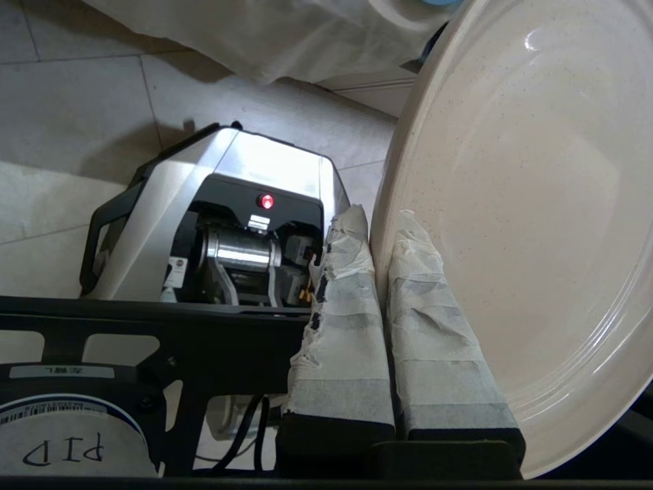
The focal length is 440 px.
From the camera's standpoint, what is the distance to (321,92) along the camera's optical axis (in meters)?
1.151

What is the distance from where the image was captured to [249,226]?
0.899 m

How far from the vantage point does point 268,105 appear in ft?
3.595

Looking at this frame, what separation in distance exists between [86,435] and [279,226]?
721mm

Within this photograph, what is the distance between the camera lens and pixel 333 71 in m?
0.818

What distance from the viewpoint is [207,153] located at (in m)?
0.822

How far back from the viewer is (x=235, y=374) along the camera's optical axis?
26.4 centimetres

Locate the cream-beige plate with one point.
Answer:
(570, 205)

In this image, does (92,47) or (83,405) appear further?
(92,47)

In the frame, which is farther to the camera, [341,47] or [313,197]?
[313,197]

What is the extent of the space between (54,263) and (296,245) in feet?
1.728

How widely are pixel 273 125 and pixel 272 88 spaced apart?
8.9 cm

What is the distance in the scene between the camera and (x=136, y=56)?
3.087ft

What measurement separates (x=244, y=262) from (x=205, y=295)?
0.342 feet

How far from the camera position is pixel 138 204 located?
31.70 inches

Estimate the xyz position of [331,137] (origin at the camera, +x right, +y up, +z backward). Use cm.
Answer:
(1.4, 29.2, -119.6)

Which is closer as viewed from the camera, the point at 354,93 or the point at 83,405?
the point at 83,405

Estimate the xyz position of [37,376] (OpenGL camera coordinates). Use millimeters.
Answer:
(-143, -65, -218)
